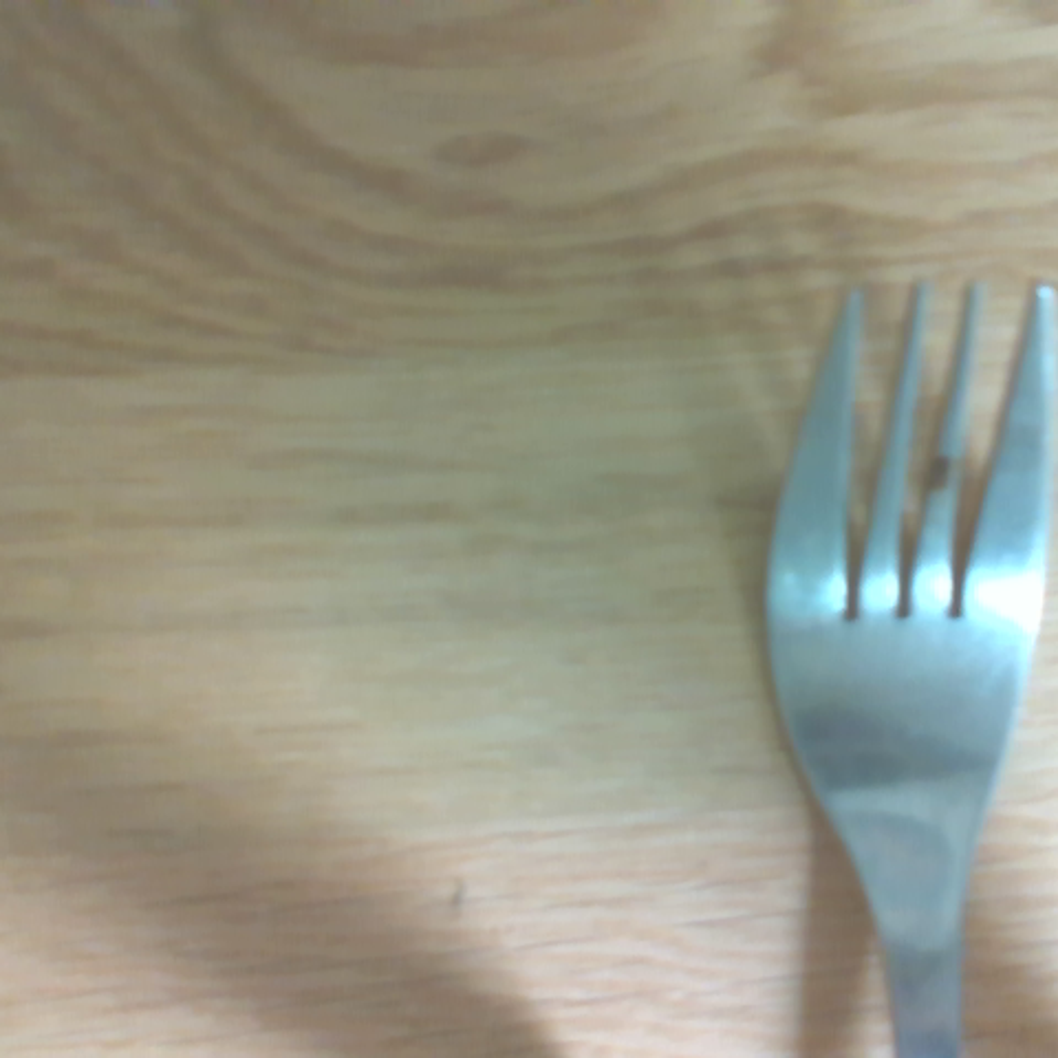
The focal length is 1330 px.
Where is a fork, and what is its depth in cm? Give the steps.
Pixel: (900, 660)
Endpoints: (773, 656), (1025, 675)
Apparent span = sqrt((1025 - 773)^2 + (675 - 656)^2) = 253 px
True span: about 2.6 cm
Depth = focal length * true span / apparent span = 1330 * 2.6 / 253 = 13.7 cm
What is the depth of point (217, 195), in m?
0.137
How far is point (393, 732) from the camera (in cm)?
14.2
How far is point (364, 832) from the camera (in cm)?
14.3
